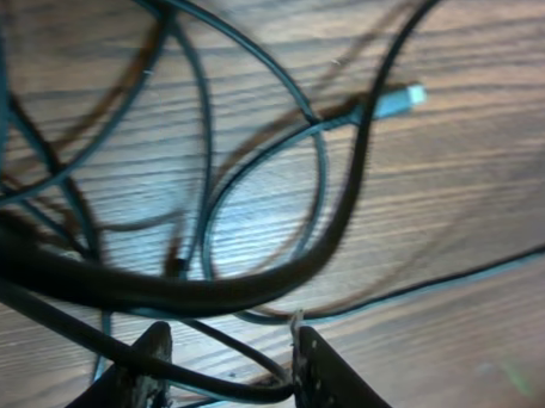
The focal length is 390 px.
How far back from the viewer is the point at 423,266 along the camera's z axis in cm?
22.8

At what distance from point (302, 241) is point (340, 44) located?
0.303 feet

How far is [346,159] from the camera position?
17.6 cm

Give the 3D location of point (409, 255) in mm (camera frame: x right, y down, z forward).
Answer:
(74, 29, 220)

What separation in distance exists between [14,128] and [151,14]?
0.212 feet

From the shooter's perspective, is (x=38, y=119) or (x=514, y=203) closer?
(x=38, y=119)

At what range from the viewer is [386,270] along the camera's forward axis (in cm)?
22.2

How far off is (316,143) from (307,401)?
0.112 m

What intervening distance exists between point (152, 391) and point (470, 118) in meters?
0.171

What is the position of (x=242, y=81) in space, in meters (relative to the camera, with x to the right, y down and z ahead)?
(-0.012, -0.046, 0.146)

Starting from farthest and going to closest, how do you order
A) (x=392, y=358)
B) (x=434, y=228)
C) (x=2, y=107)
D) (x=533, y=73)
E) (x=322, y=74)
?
(x=392, y=358)
(x=434, y=228)
(x=533, y=73)
(x=322, y=74)
(x=2, y=107)

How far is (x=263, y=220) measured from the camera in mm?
183

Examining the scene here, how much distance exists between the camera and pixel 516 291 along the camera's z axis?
0.859ft

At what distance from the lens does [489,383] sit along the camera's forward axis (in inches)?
12.69

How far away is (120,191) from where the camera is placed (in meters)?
0.157

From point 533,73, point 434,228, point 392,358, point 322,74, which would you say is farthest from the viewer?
point 392,358

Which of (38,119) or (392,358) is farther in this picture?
(392,358)

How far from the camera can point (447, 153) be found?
188 millimetres

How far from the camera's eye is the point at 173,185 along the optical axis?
0.162 m

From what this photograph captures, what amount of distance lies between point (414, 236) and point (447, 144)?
53 mm

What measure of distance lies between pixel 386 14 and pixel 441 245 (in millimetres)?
129

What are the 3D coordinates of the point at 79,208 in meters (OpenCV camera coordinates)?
(-0.081, 0.002, 0.156)
